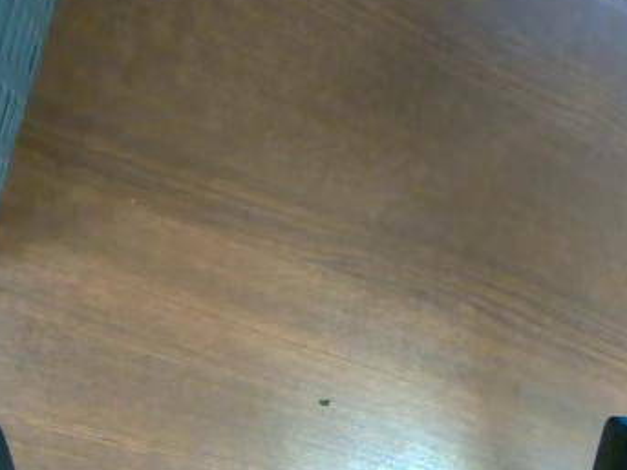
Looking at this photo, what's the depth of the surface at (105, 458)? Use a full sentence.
Measured from the camera, the surface at (105, 458) is 42.1 centimetres away.
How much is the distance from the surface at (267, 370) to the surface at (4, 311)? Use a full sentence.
Between the surface at (267, 370) and the surface at (4, 311), the distance is 18.7 centimetres.
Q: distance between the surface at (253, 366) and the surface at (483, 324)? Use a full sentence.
The distance of the surface at (253, 366) from the surface at (483, 324) is about 18.5 centimetres.
